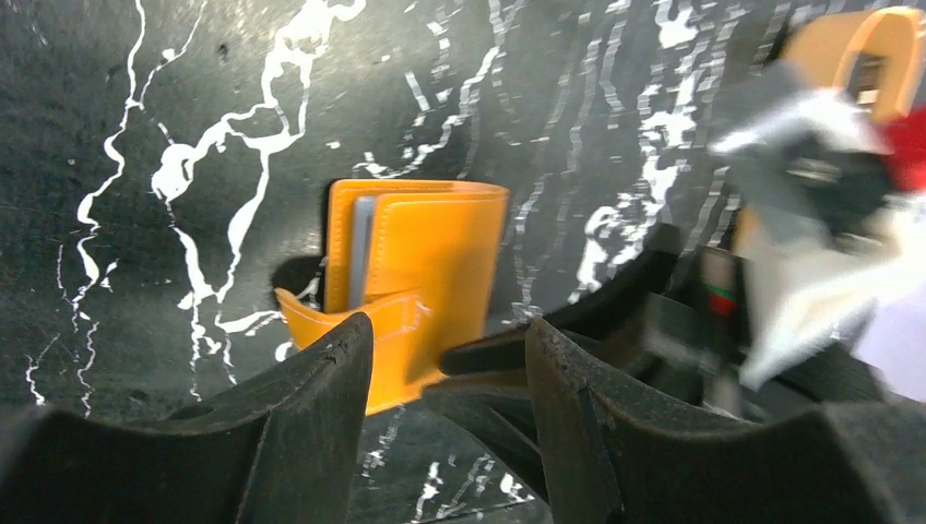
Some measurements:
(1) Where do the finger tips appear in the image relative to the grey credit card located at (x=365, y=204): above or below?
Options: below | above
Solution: below
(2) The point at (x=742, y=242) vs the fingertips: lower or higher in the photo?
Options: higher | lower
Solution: higher
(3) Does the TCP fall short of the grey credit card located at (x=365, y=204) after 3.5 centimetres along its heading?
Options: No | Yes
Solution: Yes
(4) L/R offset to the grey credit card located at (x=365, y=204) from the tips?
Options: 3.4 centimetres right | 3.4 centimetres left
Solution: 3.4 centimetres left
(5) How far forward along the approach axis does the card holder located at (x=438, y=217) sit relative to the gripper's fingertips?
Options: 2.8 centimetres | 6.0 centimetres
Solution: 6.0 centimetres
